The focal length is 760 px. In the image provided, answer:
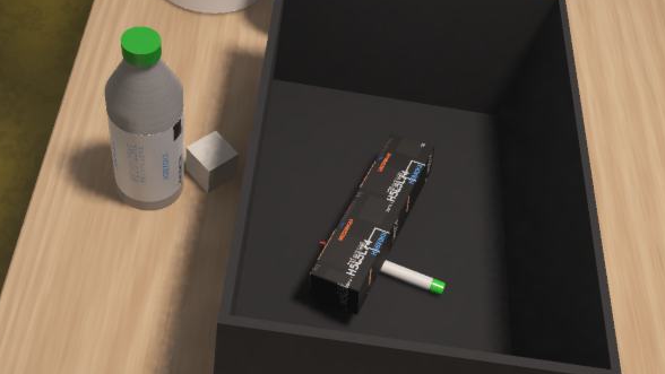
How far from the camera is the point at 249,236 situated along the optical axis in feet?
2.303

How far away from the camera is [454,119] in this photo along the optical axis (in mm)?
830

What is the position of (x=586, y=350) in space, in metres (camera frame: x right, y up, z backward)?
(0.176, -0.114, -0.531)

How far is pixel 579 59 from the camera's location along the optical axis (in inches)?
36.38

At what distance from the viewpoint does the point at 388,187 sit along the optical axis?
699 millimetres

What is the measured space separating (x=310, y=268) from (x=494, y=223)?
195 millimetres

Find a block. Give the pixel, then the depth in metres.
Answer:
(212, 162), 0.705 metres

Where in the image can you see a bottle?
(146,123)

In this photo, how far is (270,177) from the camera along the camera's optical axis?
74.5cm

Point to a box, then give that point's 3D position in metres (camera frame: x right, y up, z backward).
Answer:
(371, 225), at (0.034, -0.034, -0.668)

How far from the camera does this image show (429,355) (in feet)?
1.573

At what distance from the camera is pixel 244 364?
51.4 centimetres

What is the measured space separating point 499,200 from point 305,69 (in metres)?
0.242

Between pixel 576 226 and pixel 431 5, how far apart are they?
26.5cm

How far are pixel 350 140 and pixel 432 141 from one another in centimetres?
8.9

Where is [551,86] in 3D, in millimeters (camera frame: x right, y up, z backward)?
(194, 89, -688)

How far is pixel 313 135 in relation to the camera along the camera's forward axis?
78.6cm
